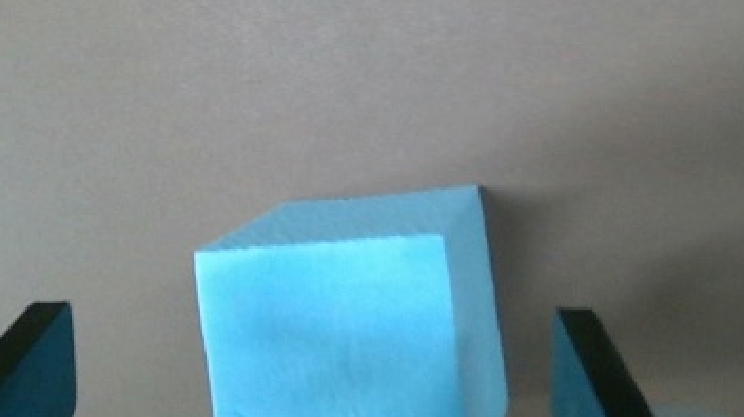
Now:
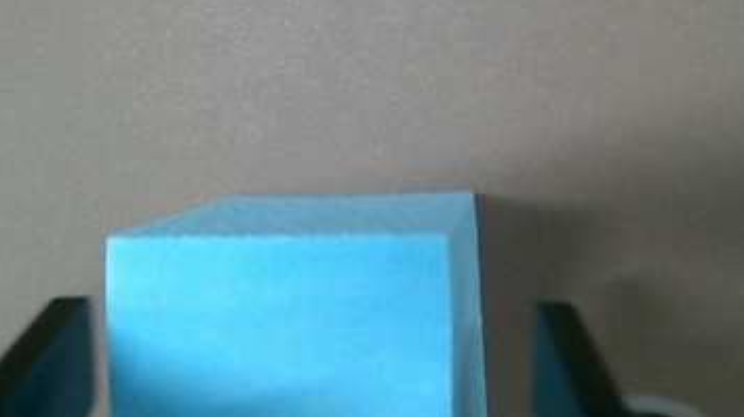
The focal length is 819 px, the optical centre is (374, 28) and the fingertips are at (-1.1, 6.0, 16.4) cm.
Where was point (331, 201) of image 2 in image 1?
[364, 201]
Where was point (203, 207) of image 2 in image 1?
[262, 215]
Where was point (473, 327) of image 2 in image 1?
[481, 298]
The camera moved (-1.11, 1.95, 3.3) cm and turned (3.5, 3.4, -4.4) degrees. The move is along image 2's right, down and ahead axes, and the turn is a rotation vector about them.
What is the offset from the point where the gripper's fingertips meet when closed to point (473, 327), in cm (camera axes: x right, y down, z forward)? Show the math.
Same point in image 1: (481, 298)
Lens distortion: small
Corrected for the turn = (481, 298) rotated by (-3.5, -3.4, 4.4) degrees = (411, 359)
Shift in x = 411 - 473 = -62 px
Pixels from centre = 411 - 374 = 37 px
Depth = (focal length × move right - pixels from centre × move ahead) / shift = (819 × (-1.11) - 37 × 3.3) / (-62) = (-909.09 - 122.1) / (-62) = -1031.19 / (-62) = 16.6 cm
Right of the camera = (x - centre x) × depth / focal length = (473 - 374) × 16.6 / 819 = 2.0 cm
Down from the camera = (y - centre y) × depth / focal length = (327 - 28) × 16.6 / 819 = 6.1 cm
Offset = (right, down, depth) - fingertips = (2.0, 6.1, 16.6) - (-1.1, 6.0, 16.4) = (3.1, 0.1, 0.2) cm
If I closed now, would that point be between the fingertips? maybe
